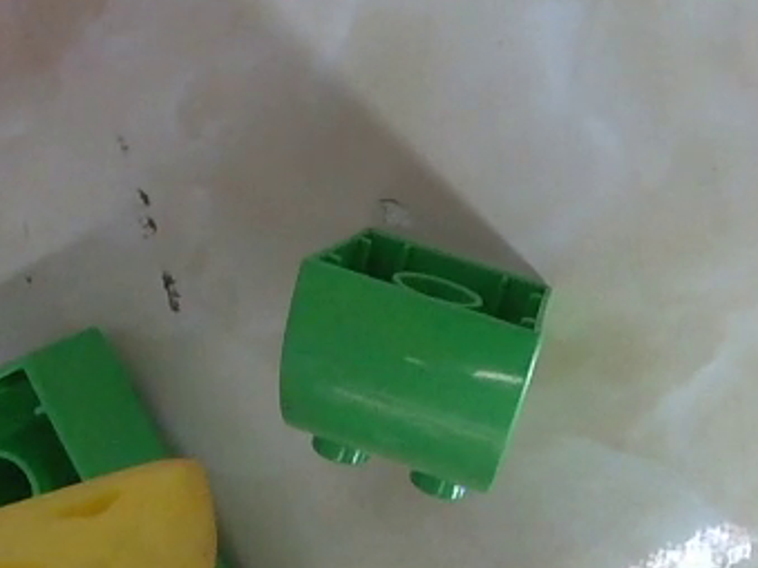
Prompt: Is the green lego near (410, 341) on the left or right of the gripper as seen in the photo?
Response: To grasp the green lego near (410, 341), the jaws have to slide left.

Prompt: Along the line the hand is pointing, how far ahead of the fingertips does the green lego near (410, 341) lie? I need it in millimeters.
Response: The axial distance from the jaws to the green lego near (410, 341) is 21mm.

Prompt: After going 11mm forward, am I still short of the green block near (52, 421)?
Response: yes

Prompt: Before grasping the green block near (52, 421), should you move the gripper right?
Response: no

